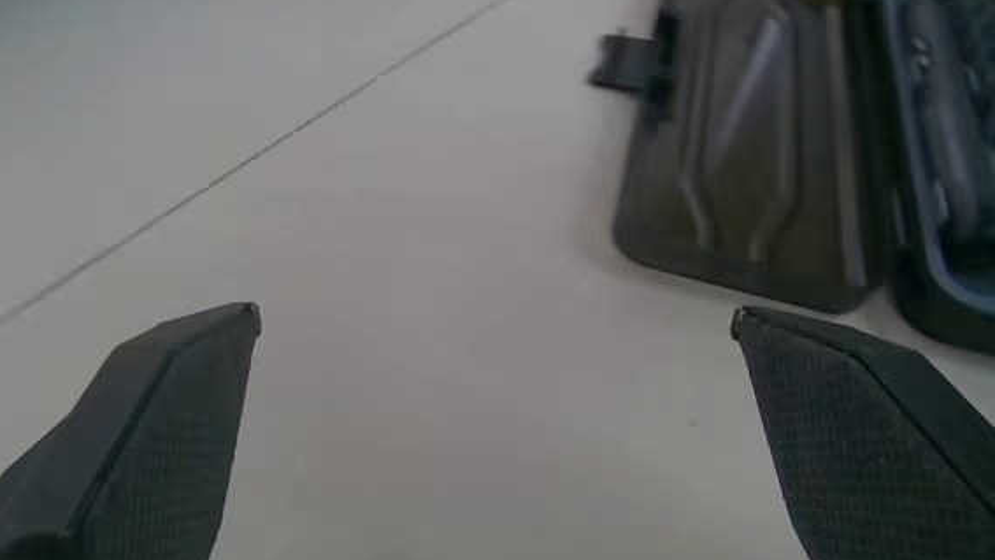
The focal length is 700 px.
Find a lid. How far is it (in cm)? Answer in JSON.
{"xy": [751, 193], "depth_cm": 22.2}
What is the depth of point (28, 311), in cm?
19.6
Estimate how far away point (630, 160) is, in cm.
23.1
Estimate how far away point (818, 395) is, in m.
0.081
